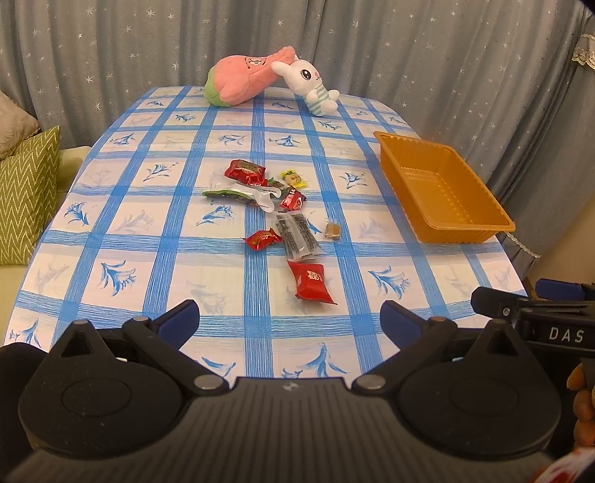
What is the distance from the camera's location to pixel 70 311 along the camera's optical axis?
0.247 metres

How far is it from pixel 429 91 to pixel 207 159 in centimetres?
87.4

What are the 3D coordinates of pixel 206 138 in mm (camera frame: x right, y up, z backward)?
(-171, 199, -525)

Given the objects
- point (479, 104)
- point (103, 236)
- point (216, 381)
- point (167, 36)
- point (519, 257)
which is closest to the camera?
point (216, 381)

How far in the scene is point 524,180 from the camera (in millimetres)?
1004

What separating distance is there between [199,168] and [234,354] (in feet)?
1.079

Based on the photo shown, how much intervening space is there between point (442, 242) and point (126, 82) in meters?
1.046

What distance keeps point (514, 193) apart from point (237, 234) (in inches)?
58.22

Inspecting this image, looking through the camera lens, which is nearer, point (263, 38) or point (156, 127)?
point (156, 127)

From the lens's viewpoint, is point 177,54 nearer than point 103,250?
No

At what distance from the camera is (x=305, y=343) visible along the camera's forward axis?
27.9 centimetres

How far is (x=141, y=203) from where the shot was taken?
38.4cm

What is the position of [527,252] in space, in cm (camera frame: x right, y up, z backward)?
(125.4, -9.2, -105.9)

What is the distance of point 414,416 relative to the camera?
0.148 ft

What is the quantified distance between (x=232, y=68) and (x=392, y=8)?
60.4cm

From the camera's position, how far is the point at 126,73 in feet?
2.348

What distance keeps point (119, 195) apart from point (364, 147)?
508 mm

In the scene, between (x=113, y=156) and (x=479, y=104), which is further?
(x=479, y=104)

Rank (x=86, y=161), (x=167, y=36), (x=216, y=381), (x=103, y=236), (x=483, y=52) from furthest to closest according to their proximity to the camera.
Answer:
(x=483, y=52), (x=167, y=36), (x=86, y=161), (x=103, y=236), (x=216, y=381)

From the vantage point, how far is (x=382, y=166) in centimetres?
53.4

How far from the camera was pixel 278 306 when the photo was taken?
30.6 cm

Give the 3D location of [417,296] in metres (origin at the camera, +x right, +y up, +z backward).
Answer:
(0.170, -0.081, -0.336)

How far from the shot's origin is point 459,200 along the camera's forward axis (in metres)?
0.499
